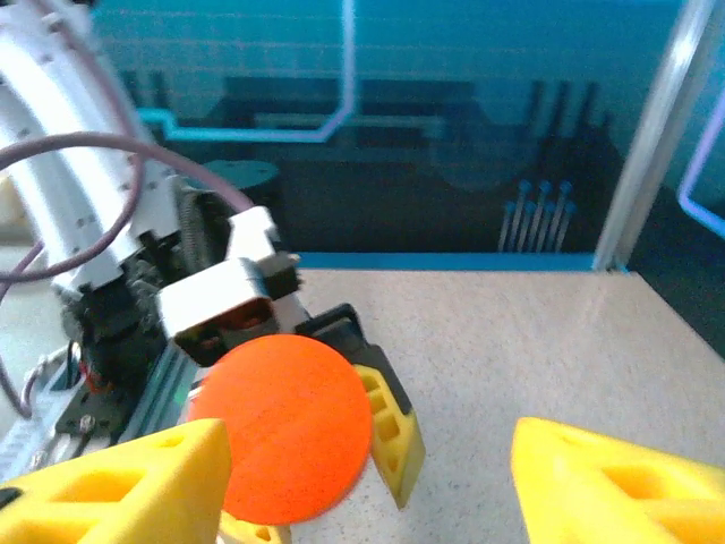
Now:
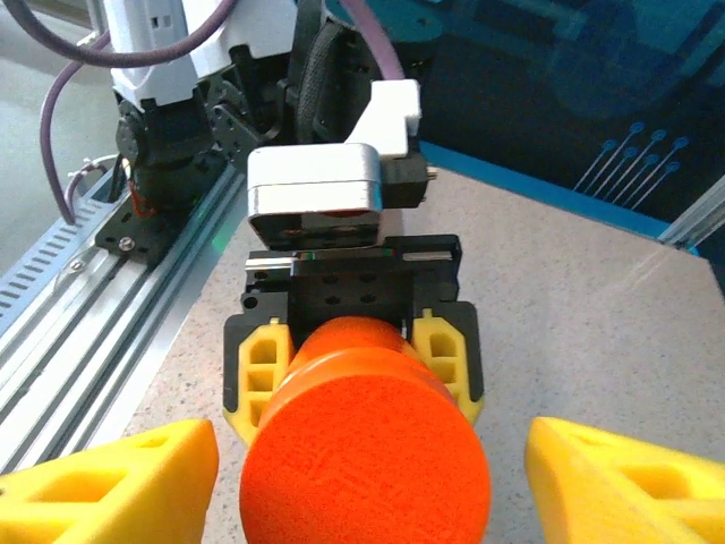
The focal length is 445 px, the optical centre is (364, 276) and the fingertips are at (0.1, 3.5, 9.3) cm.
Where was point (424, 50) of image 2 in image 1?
[265, 188]
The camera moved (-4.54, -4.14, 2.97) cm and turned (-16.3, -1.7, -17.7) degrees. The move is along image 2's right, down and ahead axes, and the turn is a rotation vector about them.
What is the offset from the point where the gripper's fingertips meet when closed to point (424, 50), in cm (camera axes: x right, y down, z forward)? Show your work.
Same point in image 1: (265, 188)
Lens distortion: small
With the camera's turn undone = (265, 188) rotated by (16.3, 1.7, 17.7) degrees = (324, 19)
Disparity in x = 324 - 424 = -100 px
Pixels from centre = 324 - 364 = -40 px
Depth = (focal length * move right - pixels from centre * move ahead) / disparity = (445 * (-4.54) - (-40) * 2.97) / (-100) = (-2020.3 - (-118.8)) / (-100) = -1901.5 / (-100) = 19.0 cm
Right of the camera = (x - centre x) * depth / focal length = (424 - 364) * 19.0 / 445 = 2.6 cm
Down from the camera = (y - centre y) * depth / focal length = (50 - 276) * 19.0 / 445 = -9.6 cm
Offset = (right, down, depth) - fingertips = (2.6, -9.6, 19.0) - (0.1, 3.5, 9.3) = (2.5, -13.1, 9.7) cm
If I closed now, would that point be between the fingertips? no
